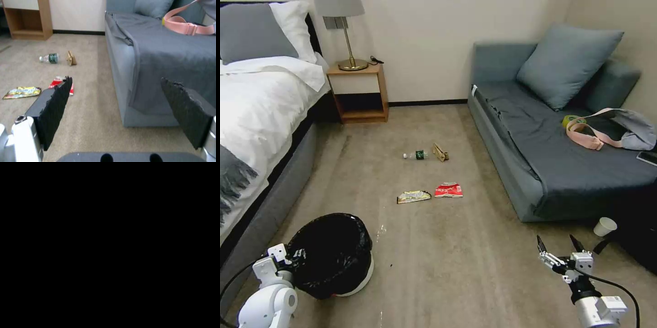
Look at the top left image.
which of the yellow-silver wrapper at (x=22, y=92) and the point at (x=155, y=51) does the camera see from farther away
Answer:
Farther: the yellow-silver wrapper at (x=22, y=92)
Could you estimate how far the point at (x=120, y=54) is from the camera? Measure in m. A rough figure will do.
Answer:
Estimated at 0.47 m.
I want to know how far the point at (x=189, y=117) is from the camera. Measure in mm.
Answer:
Estimated at 86 mm.
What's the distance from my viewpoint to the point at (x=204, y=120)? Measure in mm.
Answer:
73 mm.
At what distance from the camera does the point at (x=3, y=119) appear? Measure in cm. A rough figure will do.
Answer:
Roughly 52 cm.
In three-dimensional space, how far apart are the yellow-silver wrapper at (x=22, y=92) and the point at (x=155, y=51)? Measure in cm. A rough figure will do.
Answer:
Around 75 cm.
